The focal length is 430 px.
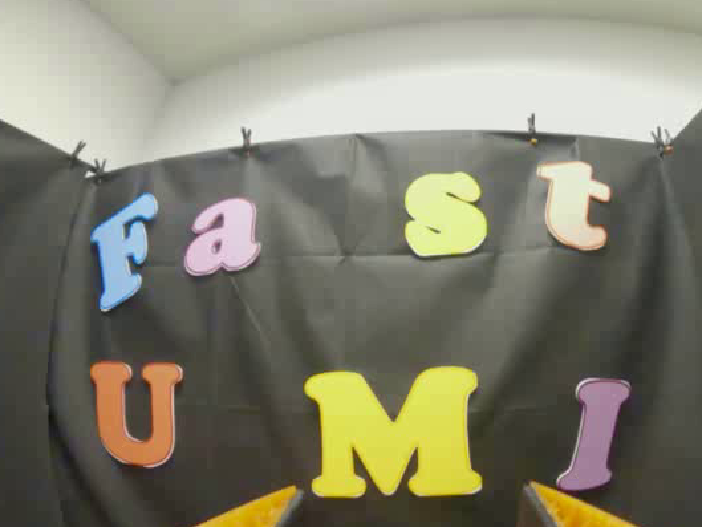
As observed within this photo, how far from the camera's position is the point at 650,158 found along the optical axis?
90.3cm

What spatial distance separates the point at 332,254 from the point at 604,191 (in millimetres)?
669

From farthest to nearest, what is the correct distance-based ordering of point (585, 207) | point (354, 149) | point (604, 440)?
point (354, 149) → point (585, 207) → point (604, 440)

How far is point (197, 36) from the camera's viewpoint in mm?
1604

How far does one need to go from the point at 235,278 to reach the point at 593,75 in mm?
1399

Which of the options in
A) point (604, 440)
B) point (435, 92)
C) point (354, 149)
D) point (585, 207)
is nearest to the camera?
point (604, 440)

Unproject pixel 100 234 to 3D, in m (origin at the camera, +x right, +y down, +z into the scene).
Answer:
(-0.759, -0.131, 1.123)

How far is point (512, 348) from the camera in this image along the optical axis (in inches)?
30.77

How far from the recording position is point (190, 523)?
0.786m

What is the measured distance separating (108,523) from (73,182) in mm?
1169

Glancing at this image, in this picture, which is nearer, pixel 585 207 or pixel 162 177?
pixel 585 207

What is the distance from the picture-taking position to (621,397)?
702mm

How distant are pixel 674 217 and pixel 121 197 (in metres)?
1.518

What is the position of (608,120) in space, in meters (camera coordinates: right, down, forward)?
(0.789, -0.573, 1.127)

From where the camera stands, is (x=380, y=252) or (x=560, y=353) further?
(x=380, y=252)

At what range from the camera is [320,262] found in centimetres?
94.8

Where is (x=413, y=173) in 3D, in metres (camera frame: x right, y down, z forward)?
(0.143, -0.253, 1.011)

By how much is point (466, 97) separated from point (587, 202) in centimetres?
65.7

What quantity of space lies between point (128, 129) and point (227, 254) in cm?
112.8

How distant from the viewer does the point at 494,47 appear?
1375 millimetres

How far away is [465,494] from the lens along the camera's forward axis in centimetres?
69.6

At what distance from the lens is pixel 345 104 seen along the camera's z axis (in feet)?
4.717

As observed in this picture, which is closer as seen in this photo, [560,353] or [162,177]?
[560,353]
